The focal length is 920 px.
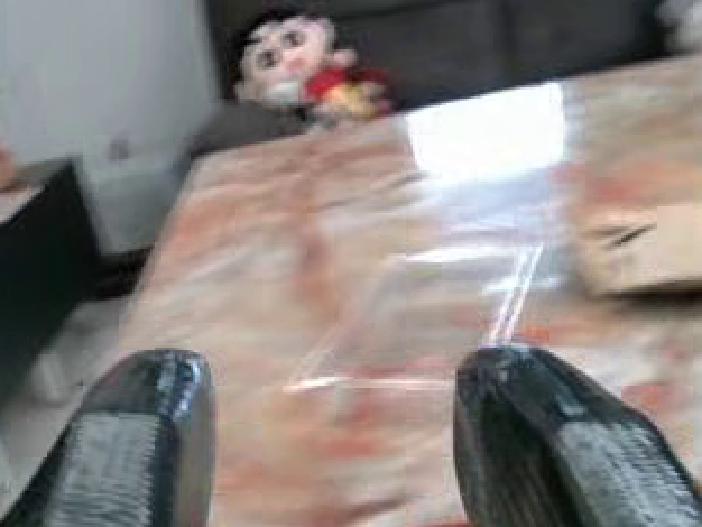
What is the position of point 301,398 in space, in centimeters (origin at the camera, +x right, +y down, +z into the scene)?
(-2.9, 7.6, 50.5)

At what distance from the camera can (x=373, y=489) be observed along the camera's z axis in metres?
0.407

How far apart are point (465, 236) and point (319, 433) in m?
0.284

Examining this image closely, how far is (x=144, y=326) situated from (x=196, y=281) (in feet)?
0.282

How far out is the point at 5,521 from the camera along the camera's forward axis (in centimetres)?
6.4

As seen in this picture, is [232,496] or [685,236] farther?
[685,236]

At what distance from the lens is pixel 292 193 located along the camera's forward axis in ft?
3.052

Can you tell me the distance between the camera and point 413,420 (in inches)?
18.09

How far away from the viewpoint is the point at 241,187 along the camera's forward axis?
0.989 m

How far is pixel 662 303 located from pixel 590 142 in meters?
0.401

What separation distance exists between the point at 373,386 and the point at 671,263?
0.196 m

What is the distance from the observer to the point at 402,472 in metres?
0.417

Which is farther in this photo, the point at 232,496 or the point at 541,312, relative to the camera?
the point at 541,312

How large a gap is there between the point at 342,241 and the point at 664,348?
12.70 inches

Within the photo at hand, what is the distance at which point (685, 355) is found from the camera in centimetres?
47.7

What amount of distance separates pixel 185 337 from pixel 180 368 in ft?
1.787

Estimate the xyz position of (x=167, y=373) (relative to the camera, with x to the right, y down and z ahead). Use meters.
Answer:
(-0.017, 0.010, 0.083)

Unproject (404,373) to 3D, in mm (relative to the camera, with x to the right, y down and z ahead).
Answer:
(29, 62, 510)

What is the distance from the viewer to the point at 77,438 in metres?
0.069

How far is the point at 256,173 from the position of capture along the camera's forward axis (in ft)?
3.375
